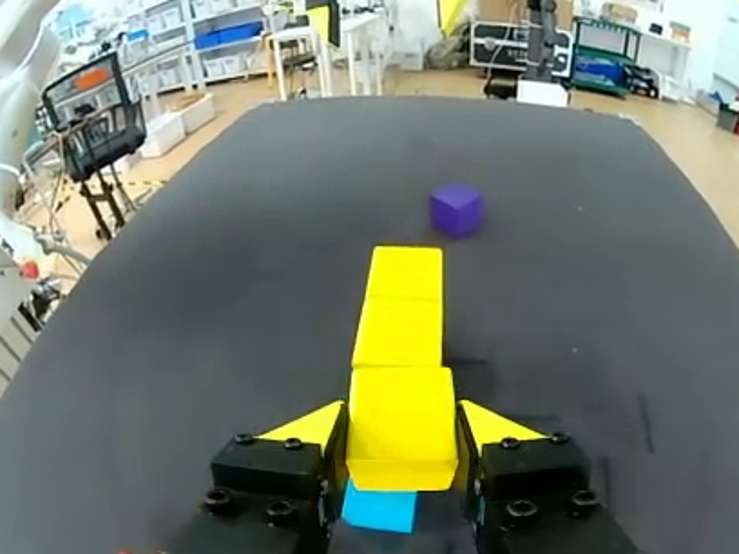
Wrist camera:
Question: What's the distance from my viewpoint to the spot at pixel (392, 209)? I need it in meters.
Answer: 0.344 meters

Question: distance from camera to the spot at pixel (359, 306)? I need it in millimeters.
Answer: 263 millimeters

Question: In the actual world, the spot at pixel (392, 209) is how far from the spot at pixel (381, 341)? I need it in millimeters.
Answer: 231 millimeters

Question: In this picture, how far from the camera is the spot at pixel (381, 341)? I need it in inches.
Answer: 5.1 inches

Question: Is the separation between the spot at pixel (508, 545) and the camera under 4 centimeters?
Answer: no

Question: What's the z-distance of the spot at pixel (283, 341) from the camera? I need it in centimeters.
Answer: 24.7 centimeters

